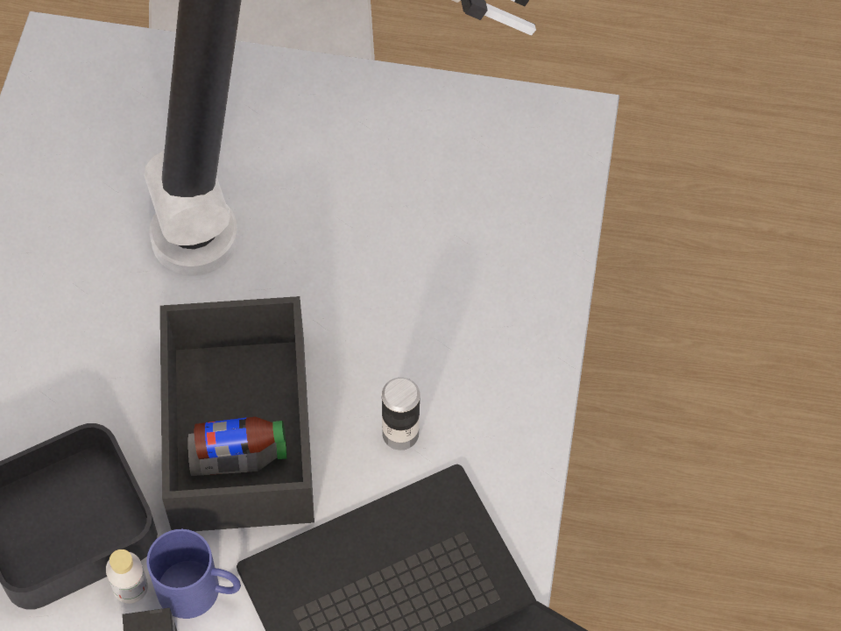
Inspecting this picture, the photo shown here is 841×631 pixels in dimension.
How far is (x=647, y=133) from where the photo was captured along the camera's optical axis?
389.7 cm

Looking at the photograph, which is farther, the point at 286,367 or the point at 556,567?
the point at 556,567

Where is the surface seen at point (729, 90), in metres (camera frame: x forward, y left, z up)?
(3.958, -0.698, 0.508)

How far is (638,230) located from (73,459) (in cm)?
163.7

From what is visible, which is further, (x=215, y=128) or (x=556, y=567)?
(x=556, y=567)

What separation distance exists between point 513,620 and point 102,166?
986mm

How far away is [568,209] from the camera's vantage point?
8.961ft

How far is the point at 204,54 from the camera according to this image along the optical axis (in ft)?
7.44

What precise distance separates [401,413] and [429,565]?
215 mm

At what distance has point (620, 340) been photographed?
3.64 m

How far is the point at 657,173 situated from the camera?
3.85 meters

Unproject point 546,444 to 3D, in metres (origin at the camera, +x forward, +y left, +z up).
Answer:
(2.532, -0.182, -0.187)

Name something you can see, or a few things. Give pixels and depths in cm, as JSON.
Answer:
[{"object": "can", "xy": [400, 413], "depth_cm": 241.6}, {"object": "mug", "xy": [186, 573], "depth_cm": 242.4}]

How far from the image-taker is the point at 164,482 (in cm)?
236.5

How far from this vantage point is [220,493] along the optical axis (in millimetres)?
2358

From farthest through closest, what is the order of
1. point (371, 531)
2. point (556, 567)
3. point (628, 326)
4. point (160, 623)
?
point (628, 326)
point (556, 567)
point (371, 531)
point (160, 623)

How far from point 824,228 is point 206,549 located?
6.247 ft

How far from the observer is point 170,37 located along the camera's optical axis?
113.69 inches
